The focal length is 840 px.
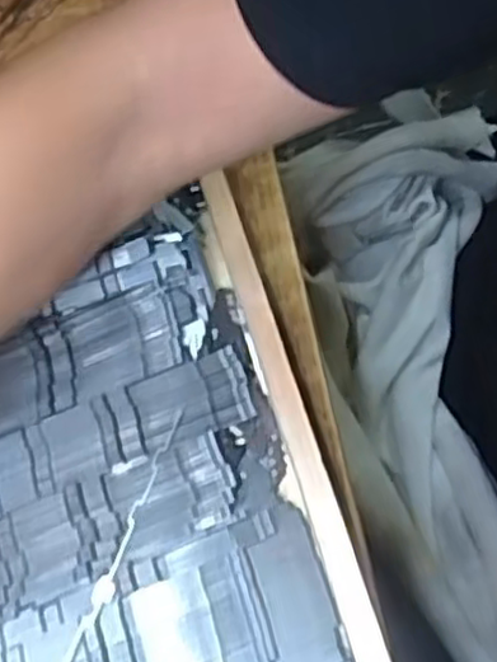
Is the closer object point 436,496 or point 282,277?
point 282,277

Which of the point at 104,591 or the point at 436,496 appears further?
the point at 436,496

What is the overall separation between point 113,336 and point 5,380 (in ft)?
0.167

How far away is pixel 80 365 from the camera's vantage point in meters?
0.390

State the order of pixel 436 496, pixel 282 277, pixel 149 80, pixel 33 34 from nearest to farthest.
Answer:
pixel 149 80, pixel 282 277, pixel 33 34, pixel 436 496

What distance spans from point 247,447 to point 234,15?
19.1 cm

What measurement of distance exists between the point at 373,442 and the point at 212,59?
1.237ft

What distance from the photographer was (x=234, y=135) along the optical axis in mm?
286

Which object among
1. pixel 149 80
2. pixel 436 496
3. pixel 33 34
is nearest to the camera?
pixel 149 80

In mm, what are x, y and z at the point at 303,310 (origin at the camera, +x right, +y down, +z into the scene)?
(27, -11, 412)

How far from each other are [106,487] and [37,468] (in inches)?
1.24

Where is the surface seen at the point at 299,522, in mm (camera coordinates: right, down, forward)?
(22, 80, 373)

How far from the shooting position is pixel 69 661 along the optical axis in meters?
0.350

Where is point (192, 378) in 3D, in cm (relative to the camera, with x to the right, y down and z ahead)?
(-2.5, 2.0, 38.4)

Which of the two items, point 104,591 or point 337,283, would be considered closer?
point 104,591

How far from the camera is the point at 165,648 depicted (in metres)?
0.351

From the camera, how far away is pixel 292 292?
416mm

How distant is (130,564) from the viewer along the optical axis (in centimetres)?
36.0

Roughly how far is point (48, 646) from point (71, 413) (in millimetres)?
90

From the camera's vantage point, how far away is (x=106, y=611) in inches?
13.97

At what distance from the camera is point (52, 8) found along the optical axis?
0.489 metres

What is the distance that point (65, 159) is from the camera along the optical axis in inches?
10.87

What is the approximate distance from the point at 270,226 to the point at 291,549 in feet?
0.508
